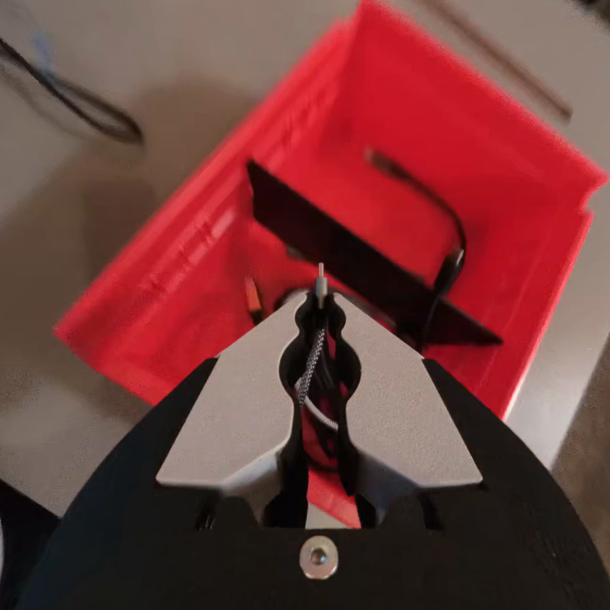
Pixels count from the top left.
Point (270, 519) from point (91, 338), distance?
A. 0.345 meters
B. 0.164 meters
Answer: B
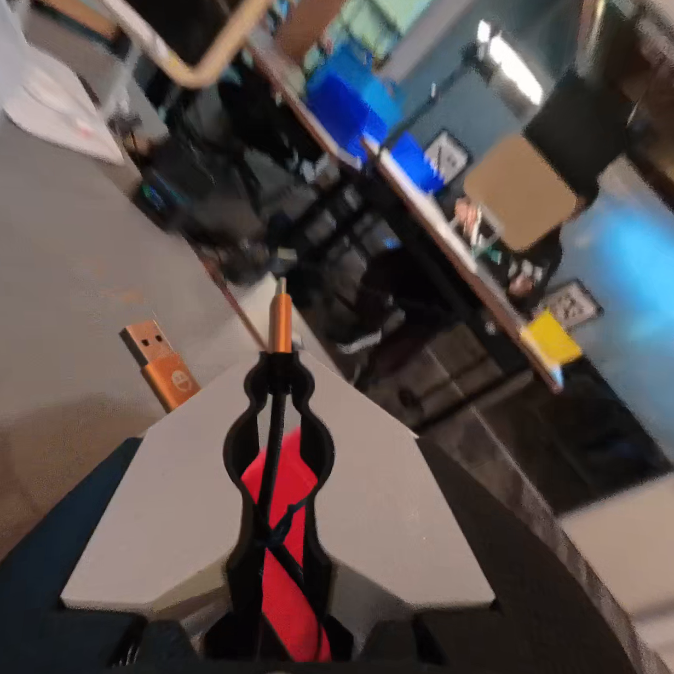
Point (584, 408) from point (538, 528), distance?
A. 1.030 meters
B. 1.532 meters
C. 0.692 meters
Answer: A
